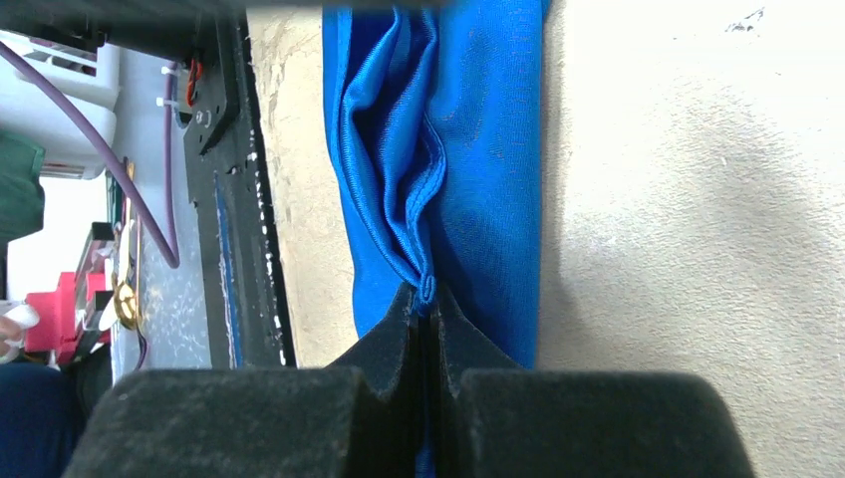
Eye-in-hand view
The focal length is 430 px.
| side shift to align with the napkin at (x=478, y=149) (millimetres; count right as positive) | +16 |
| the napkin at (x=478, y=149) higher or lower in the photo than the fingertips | higher |
